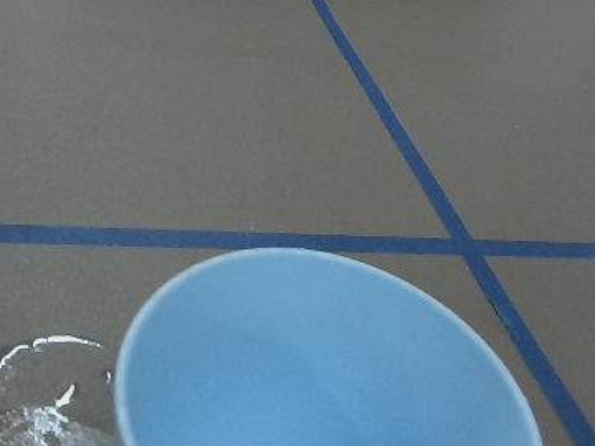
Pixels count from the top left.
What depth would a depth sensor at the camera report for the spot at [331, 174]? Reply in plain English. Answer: Estimated at 353 mm.
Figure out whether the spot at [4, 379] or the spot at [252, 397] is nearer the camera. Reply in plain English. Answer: The spot at [252, 397], by the look of it.
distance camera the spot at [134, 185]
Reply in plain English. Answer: Its depth is about 312 mm.
